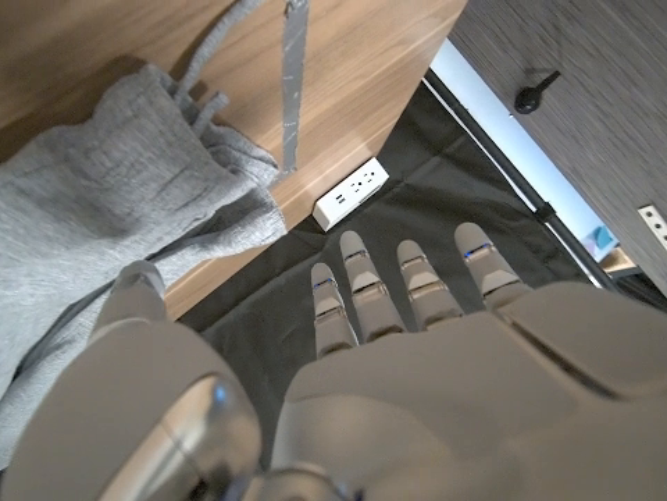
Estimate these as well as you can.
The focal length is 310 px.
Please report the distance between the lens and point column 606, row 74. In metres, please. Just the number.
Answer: 1.152
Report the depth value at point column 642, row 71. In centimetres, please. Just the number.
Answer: 111.2
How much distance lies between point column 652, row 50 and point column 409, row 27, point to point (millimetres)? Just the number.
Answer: 1265
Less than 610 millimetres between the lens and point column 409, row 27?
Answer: yes
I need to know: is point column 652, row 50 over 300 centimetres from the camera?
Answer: no
